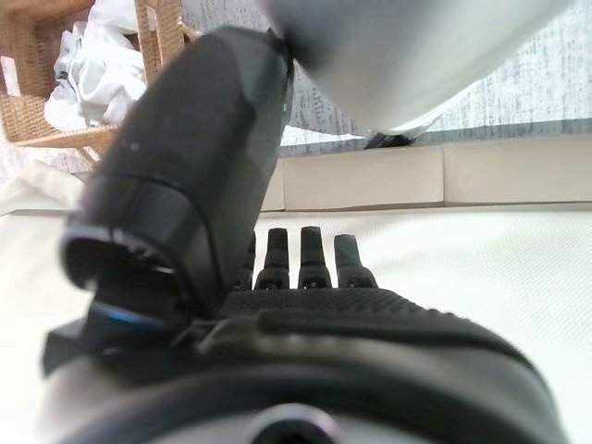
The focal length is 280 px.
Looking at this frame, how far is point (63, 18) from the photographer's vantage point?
601 millimetres

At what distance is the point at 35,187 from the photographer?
21.27 inches

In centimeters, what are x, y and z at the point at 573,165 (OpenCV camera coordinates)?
(35.2, -6.5, 32.3)

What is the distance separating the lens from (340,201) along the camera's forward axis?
0.40 metres

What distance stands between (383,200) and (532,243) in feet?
0.54

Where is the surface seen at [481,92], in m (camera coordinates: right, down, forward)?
(0.363, -0.224, 0.487)

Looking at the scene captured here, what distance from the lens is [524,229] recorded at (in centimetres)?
26.3

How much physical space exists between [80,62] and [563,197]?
80.3 cm

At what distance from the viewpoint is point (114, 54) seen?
0.53 meters

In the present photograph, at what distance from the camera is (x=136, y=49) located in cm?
53.7

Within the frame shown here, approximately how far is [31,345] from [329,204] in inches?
17.42

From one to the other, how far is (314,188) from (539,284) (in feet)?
0.86

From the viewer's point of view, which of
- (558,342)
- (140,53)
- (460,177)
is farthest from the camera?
(140,53)

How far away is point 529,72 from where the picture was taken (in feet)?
1.52

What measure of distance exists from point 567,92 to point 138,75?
75.4 centimetres

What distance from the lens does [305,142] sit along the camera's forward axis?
0.65m

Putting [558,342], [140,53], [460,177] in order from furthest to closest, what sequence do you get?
[140,53] → [460,177] → [558,342]

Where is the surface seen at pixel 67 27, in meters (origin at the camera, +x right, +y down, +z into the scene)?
(-0.453, -0.423, 0.606)

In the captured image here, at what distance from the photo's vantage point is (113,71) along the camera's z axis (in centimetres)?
52.7

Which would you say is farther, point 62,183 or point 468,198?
point 62,183

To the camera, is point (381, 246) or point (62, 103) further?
point (62, 103)

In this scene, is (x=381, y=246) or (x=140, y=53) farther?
(x=140, y=53)

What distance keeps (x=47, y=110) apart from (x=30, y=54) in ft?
0.55
